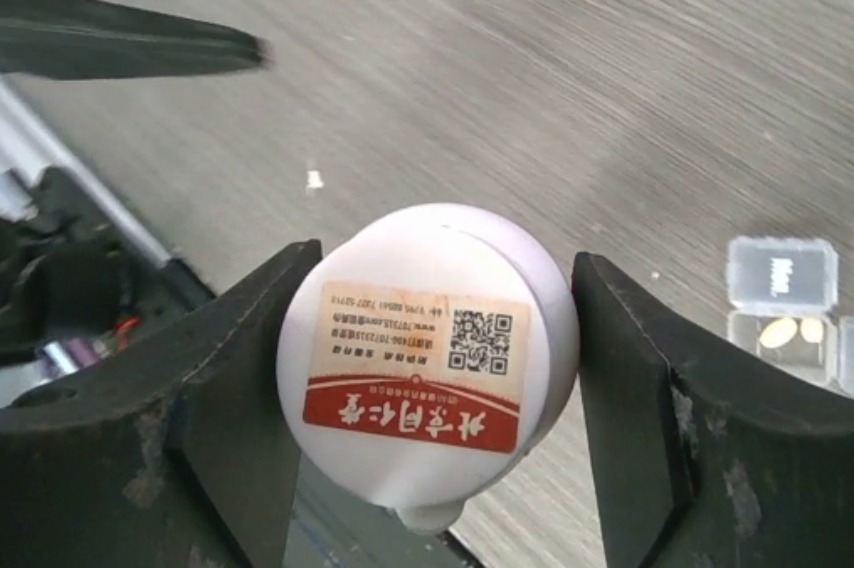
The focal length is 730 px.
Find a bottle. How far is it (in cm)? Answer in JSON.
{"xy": [431, 368], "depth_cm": 10.1}
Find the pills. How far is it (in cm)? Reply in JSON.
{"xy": [790, 331], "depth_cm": 30.0}
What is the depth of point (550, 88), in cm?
35.4
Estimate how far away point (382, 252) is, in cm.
10.6
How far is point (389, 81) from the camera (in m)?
0.40
